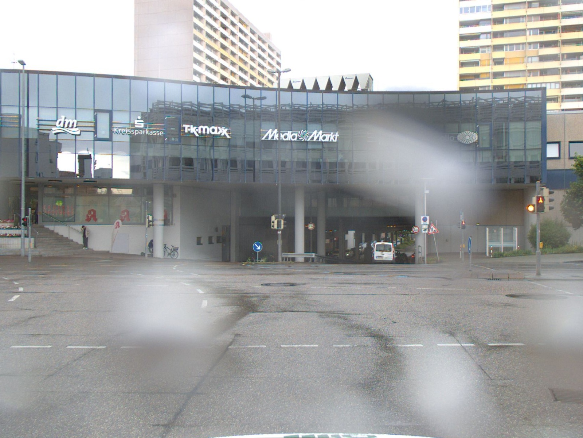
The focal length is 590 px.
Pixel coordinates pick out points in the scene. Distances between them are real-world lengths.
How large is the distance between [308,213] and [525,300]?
4453cm

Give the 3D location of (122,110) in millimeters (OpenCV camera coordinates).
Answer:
(-11889, -7253, 41578)

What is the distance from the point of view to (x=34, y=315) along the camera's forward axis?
36.3 ft

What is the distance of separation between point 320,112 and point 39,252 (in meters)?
22.7

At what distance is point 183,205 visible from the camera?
48.6 meters

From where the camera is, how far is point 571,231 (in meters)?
50.6

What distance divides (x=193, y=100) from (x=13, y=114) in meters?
12.2

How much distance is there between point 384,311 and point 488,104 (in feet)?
124

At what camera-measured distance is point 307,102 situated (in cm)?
4553

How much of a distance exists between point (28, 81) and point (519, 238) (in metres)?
41.1

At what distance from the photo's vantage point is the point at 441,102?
151 feet

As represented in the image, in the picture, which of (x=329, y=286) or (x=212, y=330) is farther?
(x=329, y=286)

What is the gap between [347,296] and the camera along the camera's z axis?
46.7 ft

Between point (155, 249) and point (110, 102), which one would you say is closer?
point (110, 102)

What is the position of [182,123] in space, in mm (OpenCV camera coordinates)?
(-7983, -6621, 42977)

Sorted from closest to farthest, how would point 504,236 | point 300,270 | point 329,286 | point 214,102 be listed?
point 329,286 → point 300,270 → point 214,102 → point 504,236

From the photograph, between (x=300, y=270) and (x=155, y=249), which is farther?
(x=155, y=249)

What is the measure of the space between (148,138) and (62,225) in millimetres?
10134

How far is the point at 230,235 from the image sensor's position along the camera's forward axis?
5820 cm

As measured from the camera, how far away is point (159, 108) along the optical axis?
42.4 m

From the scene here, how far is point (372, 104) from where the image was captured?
151ft

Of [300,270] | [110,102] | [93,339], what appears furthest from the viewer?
[110,102]

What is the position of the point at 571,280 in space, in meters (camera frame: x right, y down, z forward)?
(8.80, 1.85, 18.37)
